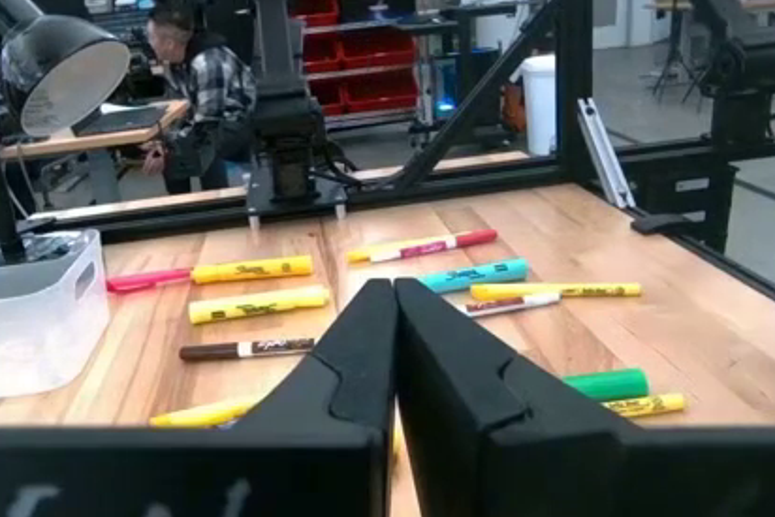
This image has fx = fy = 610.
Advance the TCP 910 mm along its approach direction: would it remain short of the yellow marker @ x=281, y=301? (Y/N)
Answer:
N
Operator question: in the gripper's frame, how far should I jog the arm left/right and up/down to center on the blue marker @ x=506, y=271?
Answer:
right: 134 mm / down: 183 mm
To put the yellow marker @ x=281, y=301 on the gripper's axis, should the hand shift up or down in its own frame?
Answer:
down
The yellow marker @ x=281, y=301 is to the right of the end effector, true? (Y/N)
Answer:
N
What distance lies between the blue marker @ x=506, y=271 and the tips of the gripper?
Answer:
449 mm
